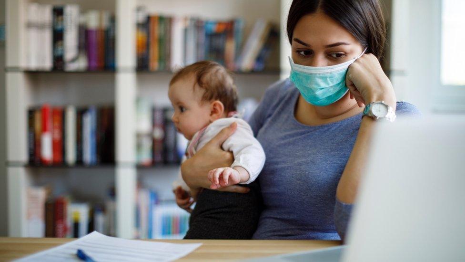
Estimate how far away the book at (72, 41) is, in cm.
240.8
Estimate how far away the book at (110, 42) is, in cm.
243.0
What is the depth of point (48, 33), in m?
2.400
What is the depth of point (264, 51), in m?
2.504
